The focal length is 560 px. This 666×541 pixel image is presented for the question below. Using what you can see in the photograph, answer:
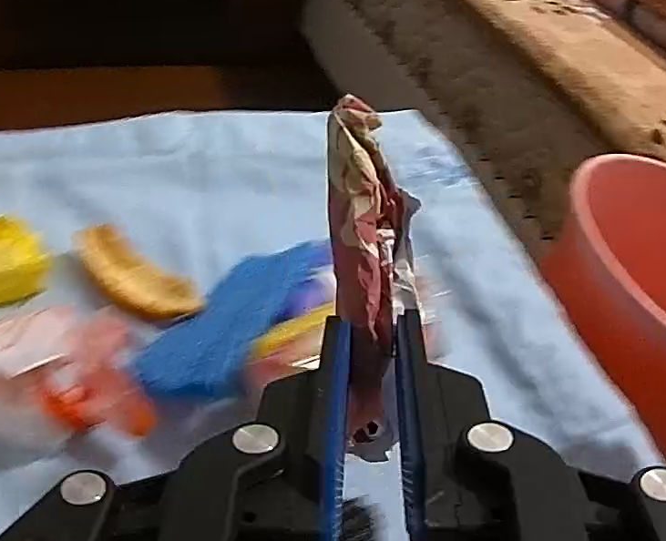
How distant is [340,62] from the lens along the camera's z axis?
115.9 cm

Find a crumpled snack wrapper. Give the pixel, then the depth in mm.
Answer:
[362,215], 122 mm

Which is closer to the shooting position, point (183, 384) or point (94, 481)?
point (94, 481)

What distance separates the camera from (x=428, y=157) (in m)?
0.36

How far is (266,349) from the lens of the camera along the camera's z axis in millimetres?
182

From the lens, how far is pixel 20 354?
0.18m

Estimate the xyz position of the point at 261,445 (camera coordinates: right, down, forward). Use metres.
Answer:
(-0.011, 0.026, 0.080)

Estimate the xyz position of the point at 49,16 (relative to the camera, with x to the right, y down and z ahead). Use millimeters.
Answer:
(-667, -554, 1076)

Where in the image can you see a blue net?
(222,324)

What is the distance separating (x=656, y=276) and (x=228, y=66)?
1.19 metres

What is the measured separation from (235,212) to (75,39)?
112.3 cm

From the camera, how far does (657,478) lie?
0.07 metres

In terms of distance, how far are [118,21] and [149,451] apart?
1.21m

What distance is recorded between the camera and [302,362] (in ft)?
0.59

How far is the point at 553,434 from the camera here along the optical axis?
0.793 feet

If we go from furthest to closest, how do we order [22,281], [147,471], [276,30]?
[276,30] → [22,281] → [147,471]

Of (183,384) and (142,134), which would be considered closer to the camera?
(183,384)

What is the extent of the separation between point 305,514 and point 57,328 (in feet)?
0.52

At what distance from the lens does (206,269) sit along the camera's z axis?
27.6 cm
